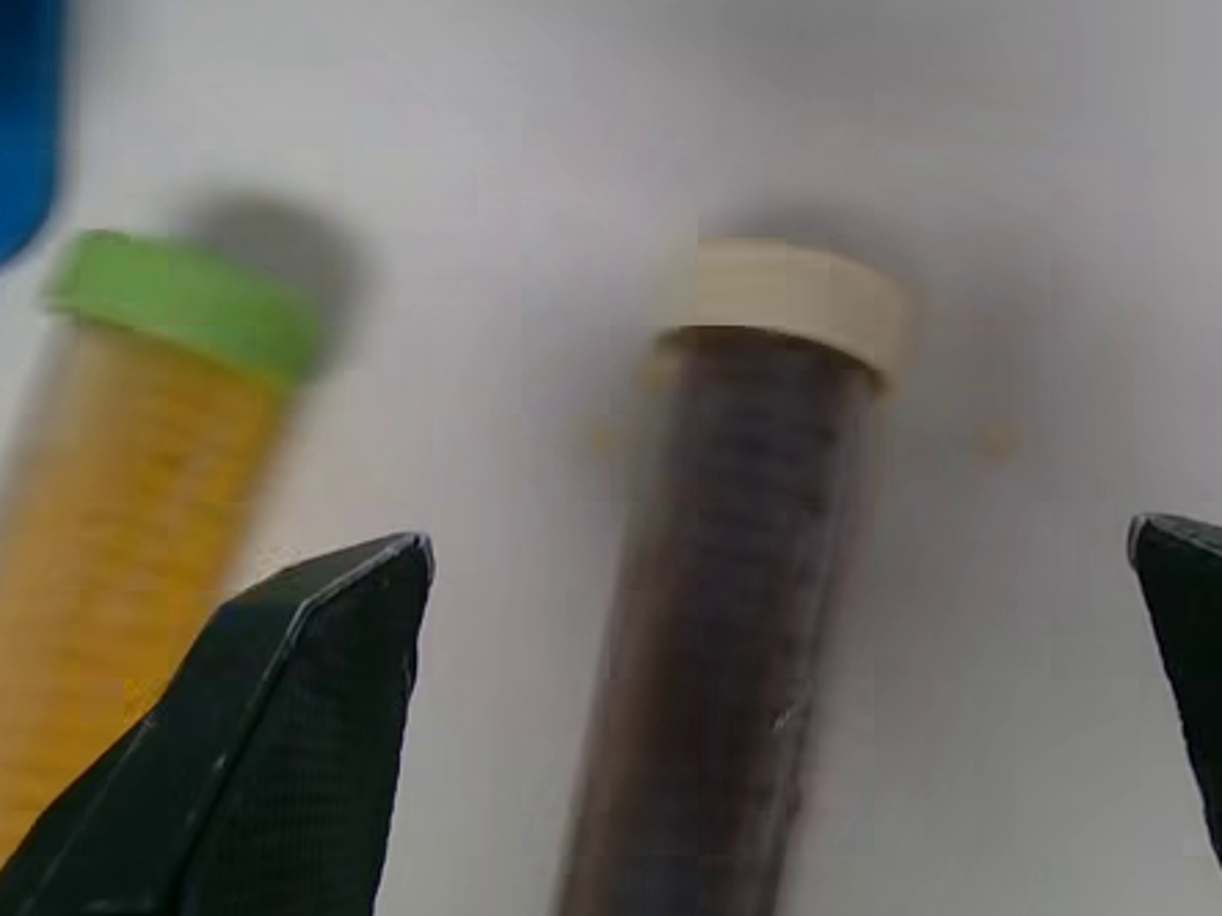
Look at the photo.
Determine the physical width of the green cap near [180, 293].
1.3 cm
